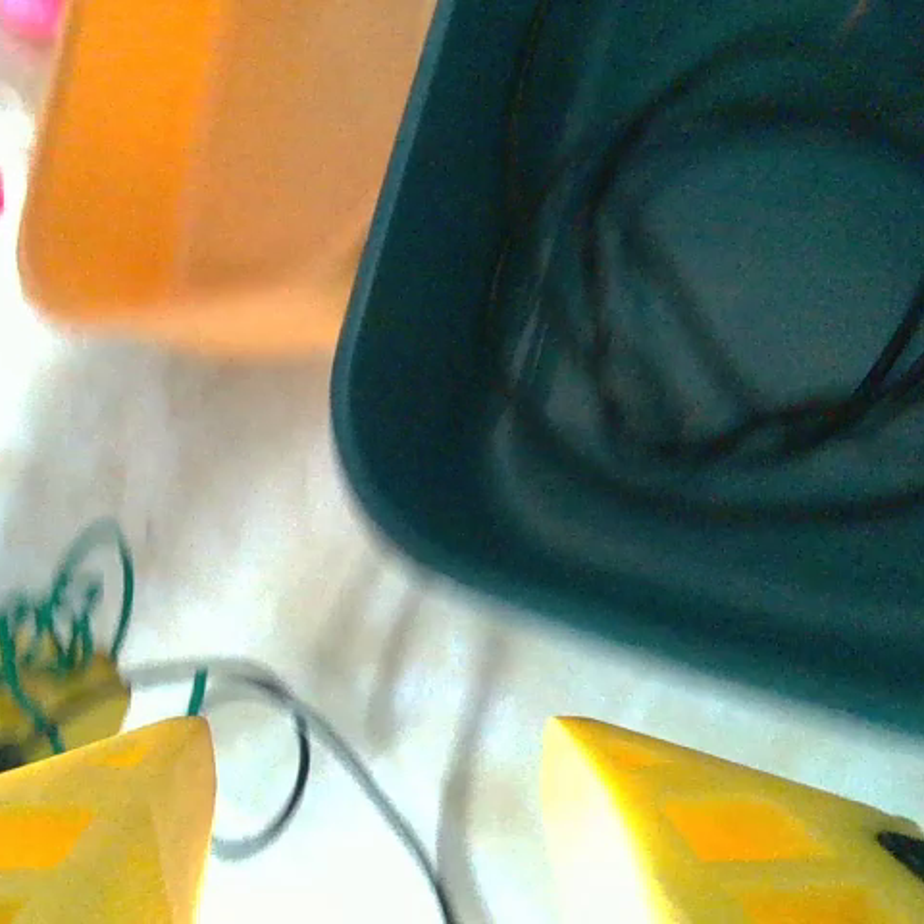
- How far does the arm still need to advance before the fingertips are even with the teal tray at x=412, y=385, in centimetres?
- Roughly 11.3 cm
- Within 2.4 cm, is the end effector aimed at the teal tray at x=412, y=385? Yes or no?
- Yes
